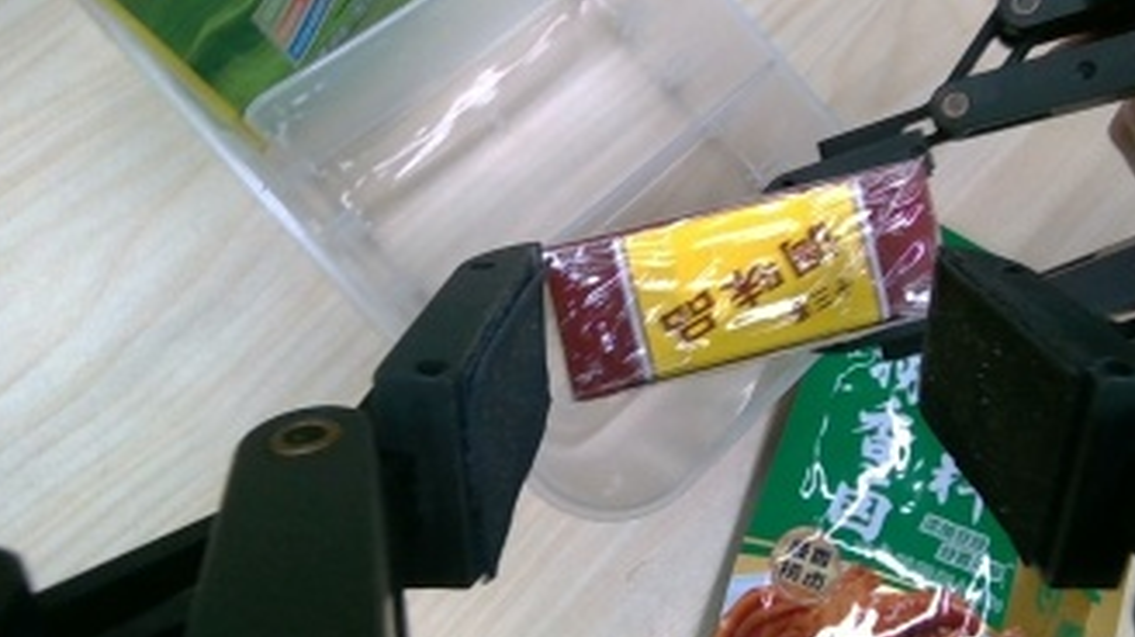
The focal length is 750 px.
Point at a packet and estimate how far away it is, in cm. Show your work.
Position in the image: (718, 289)
Opposite edges: (732, 210), (766, 352)
Span in pixels = sqrt((766 - 732)^2 + (352 - 210)^2) = 146 px
True span: about 2.9 cm
Depth = focal length * true span / span in pixels = 750 * 2.9 / 146 = 14.9 cm
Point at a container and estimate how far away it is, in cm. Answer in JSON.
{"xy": [569, 102], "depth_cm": 27.3}
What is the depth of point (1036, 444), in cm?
8.0
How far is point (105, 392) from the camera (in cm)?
22.5
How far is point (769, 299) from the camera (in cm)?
14.9
